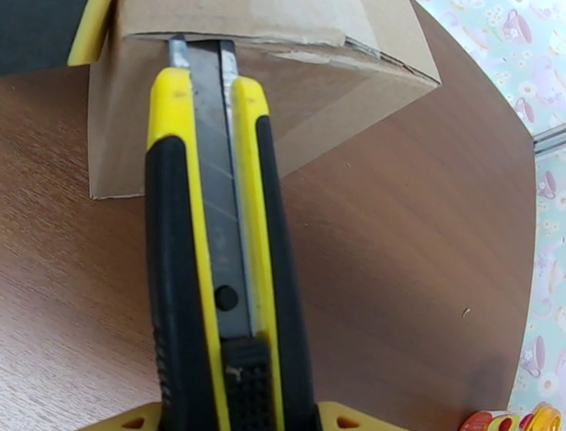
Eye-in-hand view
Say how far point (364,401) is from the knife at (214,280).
~269 millimeters.
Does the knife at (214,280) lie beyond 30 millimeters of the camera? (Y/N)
Y.
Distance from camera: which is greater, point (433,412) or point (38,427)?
Point (433,412).
